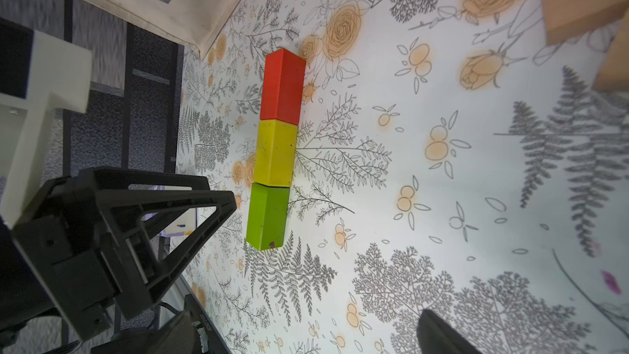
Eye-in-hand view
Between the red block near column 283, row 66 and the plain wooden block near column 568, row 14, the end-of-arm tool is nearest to the plain wooden block.
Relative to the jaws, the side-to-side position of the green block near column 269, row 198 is 3.3 centimeters left.
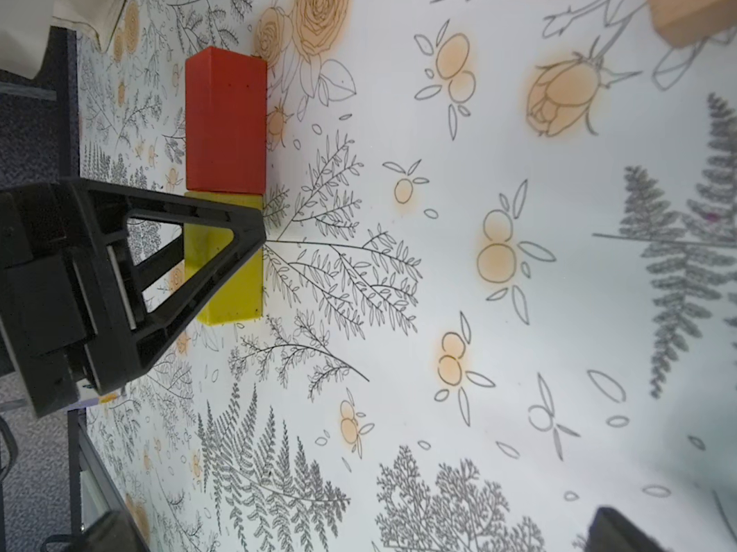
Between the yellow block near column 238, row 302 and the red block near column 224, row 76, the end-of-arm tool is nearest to the yellow block.
